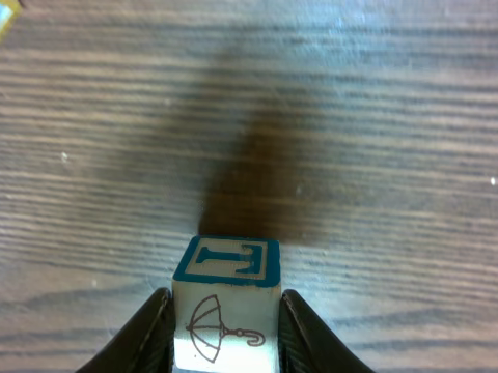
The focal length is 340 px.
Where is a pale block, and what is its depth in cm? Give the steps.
Location: (225, 284)
Endpoints: (175, 303), (277, 305)
Size in pixels = sqrt((277 - 175)**2 + (305 - 303)**2) = 102 px
True size ~ 2.6 cm
Depth = focal length * true size / size in pixels = 340 * 2.6 / 102 = 8.7 cm
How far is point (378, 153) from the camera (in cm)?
10.7
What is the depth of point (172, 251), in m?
0.124
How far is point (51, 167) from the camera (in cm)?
12.2
